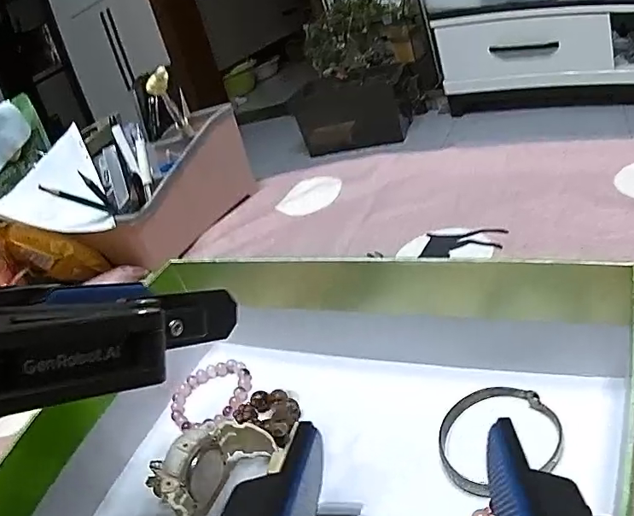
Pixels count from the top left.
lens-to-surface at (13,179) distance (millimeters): 612
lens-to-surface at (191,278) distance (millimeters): 334
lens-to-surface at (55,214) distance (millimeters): 448
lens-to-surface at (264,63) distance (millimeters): 3441
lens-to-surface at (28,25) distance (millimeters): 3307
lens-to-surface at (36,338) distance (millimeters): 107
